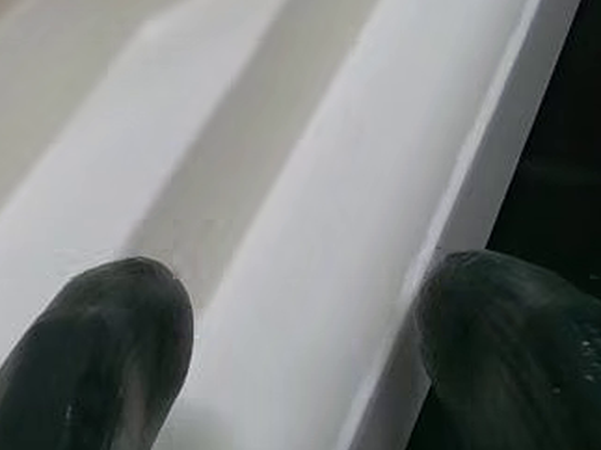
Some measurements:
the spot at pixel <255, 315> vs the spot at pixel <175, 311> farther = the spot at pixel <255, 315>
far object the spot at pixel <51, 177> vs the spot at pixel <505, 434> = the spot at pixel <51, 177>
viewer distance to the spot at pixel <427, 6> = 19 cm
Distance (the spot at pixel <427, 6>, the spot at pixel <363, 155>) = 5 cm
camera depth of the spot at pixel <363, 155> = 16 cm
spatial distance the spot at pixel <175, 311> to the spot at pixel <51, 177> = 10 cm
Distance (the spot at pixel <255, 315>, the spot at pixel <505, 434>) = 7 cm
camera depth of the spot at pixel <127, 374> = 7 cm
